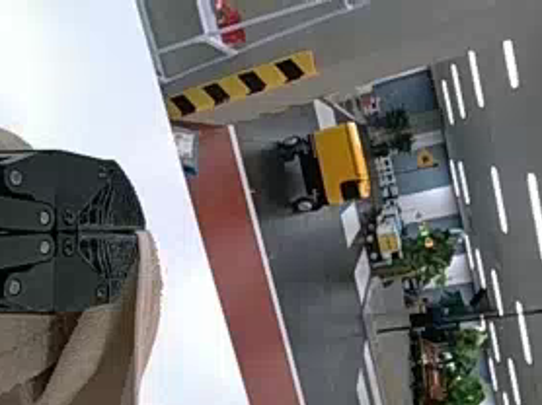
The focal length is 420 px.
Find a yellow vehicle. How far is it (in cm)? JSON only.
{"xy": [328, 150], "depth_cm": 396.3}
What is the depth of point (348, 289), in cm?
605.3
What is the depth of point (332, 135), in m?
3.959
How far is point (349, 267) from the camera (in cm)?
650.4
